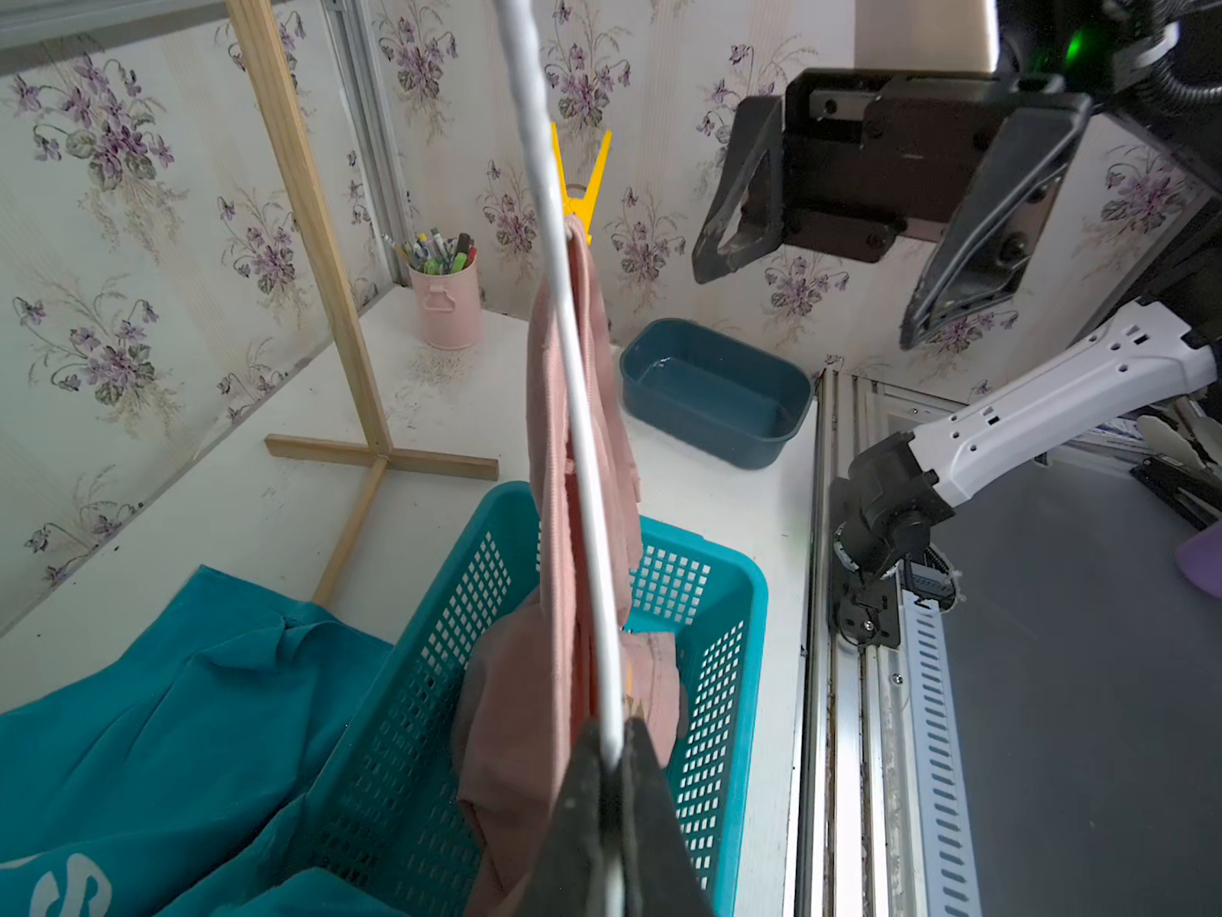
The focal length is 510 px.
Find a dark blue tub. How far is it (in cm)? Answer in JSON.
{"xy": [719, 393], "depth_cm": 75.2}
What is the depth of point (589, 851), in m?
0.07
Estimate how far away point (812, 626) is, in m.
0.54
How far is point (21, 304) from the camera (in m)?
0.45
